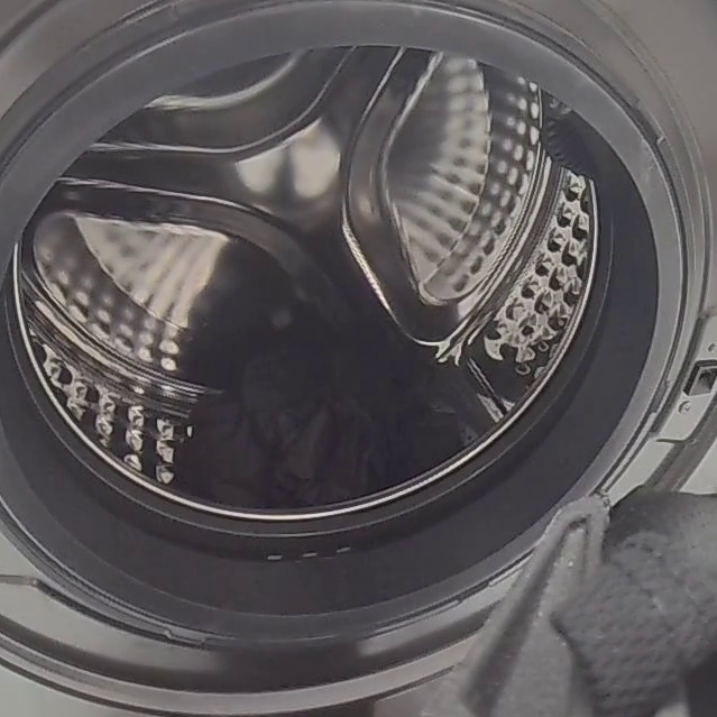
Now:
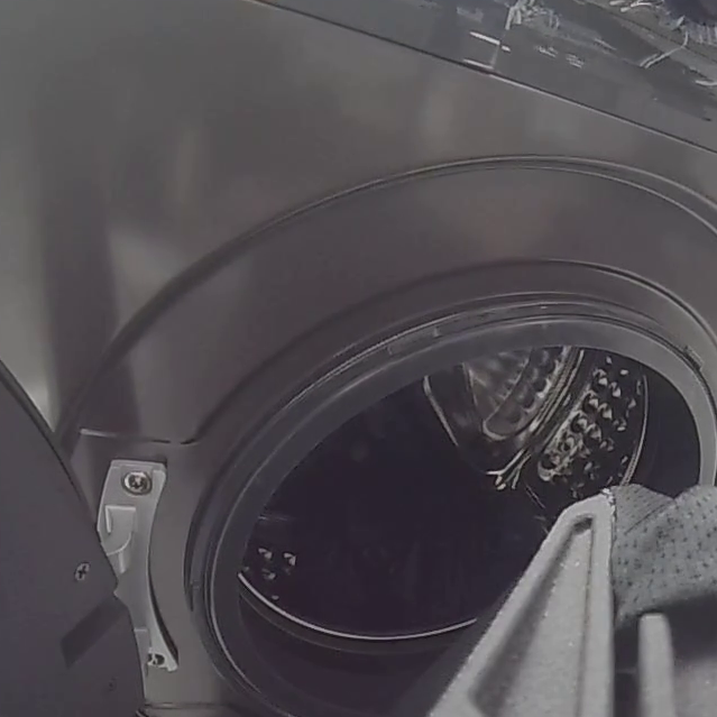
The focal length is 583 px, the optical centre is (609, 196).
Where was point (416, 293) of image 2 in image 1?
out of view
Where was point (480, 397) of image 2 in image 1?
[415, 250]
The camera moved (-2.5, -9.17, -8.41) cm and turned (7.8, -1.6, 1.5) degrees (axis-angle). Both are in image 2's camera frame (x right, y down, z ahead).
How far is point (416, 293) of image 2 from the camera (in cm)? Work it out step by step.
In image 1: out of view, so can't triangulate
Depth ≈ 23.2 cm
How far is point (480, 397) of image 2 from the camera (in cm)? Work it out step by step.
In image 1: (415, 250)
Lens distortion: too large to triangulate
Depth ≈ 60.6 cm
